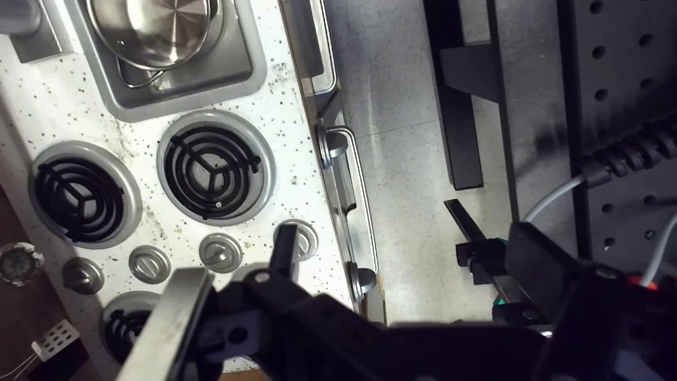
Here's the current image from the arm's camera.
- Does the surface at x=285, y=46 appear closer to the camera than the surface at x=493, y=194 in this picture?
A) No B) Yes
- B
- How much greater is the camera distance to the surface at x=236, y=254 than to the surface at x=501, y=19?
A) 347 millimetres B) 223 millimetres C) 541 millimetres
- B
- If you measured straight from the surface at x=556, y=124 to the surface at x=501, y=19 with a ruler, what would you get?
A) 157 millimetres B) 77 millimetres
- B
